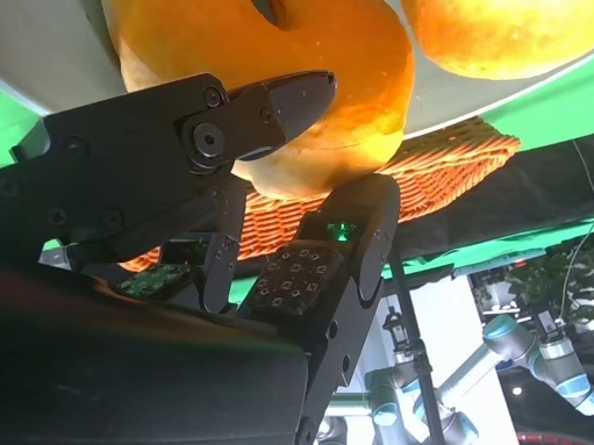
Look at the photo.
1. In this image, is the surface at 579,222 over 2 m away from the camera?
no
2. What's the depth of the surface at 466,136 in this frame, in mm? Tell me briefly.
From the viewpoint of this photo, the surface at 466,136 is 274 mm away.
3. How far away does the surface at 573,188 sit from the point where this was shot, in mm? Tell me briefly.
The distance from the camera to the surface at 573,188 is 840 mm.
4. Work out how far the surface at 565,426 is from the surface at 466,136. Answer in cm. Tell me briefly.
The straight-line distance between the surface at 565,426 and the surface at 466,136 is 493.5 cm.
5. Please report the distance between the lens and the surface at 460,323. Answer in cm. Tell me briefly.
From the lens, the surface at 460,323 is about 172.2 cm away.
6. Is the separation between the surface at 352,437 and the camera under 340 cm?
yes
